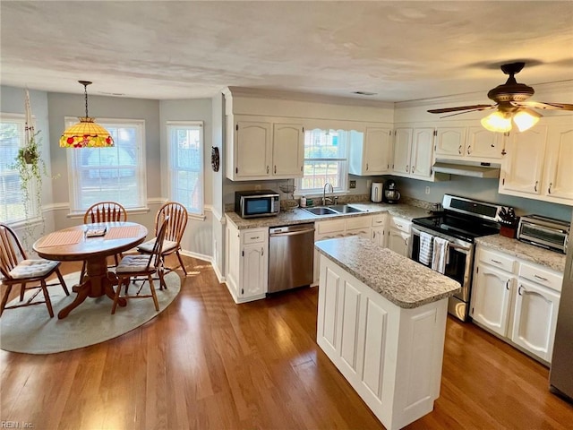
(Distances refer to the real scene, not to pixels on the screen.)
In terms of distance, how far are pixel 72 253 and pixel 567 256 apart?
4098 mm

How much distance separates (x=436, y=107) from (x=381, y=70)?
1.87m

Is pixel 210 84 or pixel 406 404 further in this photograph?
pixel 210 84

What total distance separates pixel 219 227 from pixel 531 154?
346 cm

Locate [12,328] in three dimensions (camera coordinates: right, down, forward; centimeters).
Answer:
(-261, 108, 326)

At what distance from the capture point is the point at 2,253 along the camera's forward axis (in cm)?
327

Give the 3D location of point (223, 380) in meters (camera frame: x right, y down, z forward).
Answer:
(-0.49, 1.29, 2.68)

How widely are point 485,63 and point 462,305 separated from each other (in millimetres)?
2358

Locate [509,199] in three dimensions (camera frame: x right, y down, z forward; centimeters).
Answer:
(243, -17, 373)

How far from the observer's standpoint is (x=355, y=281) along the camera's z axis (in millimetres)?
2451

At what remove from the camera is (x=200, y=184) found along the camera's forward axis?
5.05 meters

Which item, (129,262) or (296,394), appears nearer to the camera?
(296,394)

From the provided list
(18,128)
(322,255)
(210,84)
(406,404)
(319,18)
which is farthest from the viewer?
(18,128)

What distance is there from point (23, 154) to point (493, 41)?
192 inches

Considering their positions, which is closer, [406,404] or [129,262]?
[406,404]

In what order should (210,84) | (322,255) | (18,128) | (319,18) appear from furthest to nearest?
(18,128) > (210,84) > (322,255) > (319,18)

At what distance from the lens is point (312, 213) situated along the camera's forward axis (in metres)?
4.44

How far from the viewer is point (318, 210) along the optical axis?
15.2ft

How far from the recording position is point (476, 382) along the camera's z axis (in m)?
2.71

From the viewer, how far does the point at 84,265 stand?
13.4ft

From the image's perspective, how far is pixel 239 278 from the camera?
3.84 m

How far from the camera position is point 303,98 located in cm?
405

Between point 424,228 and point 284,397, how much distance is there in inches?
95.3
